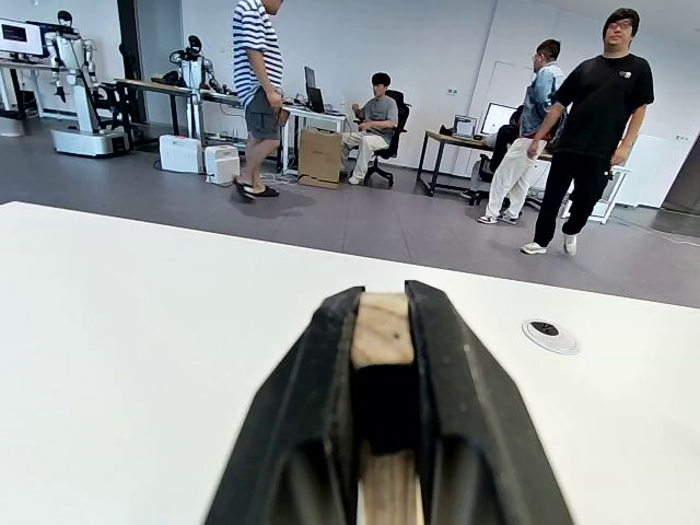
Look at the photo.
Seen from the camera, the surface at <513, 312> lies at a depth of 42 centimetres.
The estimated distance from the surface at <383, 330> to the surface at <537, 363> is 32 centimetres.
Comparing the surface at <150, 393> and the surface at <94, 466>, the smaller distance from the camera belongs to the surface at <94, 466>.
The camera sees the surface at <156, 448> at a depth of 20 centimetres.
The surface at <513, 312> and the surface at <150, 393> sit about 39 centimetres from each other.
Measured from the camera, the surface at <383, 330> is 7 centimetres away.
Of the pair the surface at <537, 363> and the surface at <173, 374>, the one farther out is the surface at <537, 363>.
A straight line from the surface at <173, 374> to the surface at <94, 466> would be 7 centimetres long.
